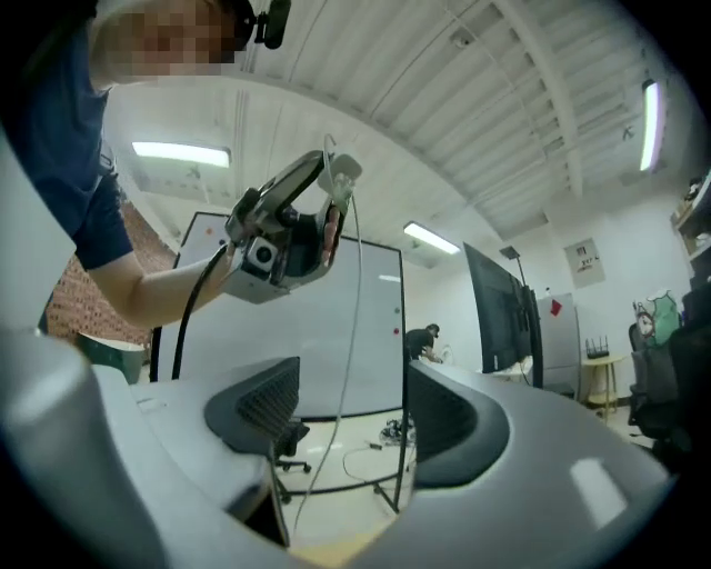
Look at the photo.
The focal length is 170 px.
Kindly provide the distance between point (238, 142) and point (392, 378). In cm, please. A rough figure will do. 246 cm.
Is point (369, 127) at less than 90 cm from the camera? No.
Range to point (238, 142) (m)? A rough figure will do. 1.27 m.
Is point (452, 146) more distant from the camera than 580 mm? Yes.
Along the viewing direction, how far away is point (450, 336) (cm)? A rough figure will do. 291 cm.
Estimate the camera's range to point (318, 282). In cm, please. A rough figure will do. 79 cm.
